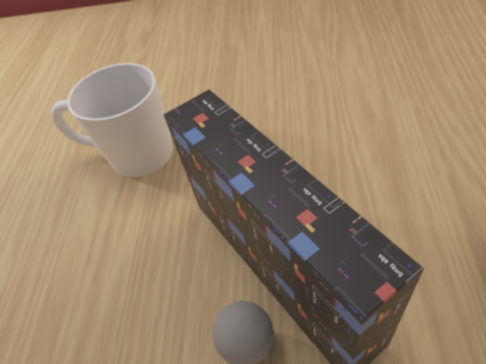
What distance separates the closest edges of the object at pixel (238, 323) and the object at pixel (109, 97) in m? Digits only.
0.166
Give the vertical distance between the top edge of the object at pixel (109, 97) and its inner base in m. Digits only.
0.076
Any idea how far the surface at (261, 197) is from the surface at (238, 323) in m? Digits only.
0.085
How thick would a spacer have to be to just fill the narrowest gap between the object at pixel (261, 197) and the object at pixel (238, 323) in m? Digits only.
0.015
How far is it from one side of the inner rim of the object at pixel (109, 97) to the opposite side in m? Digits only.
0.074
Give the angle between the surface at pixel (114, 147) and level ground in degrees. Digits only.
85
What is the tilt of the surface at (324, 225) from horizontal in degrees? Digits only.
0
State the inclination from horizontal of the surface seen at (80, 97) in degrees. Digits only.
88
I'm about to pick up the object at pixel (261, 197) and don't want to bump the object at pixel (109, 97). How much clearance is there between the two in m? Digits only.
0.062
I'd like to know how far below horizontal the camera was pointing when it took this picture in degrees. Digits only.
50
